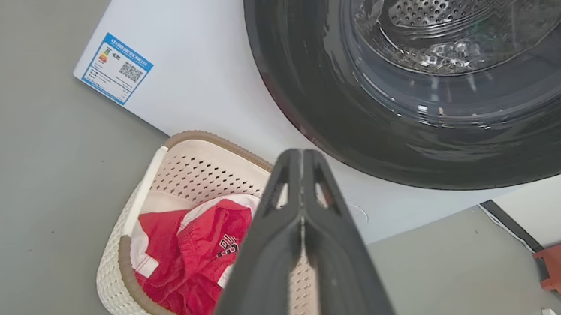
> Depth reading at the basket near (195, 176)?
22.3 in.
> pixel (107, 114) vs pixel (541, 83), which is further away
Pixel (107, 114).
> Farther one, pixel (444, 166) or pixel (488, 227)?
Pixel (488, 227).
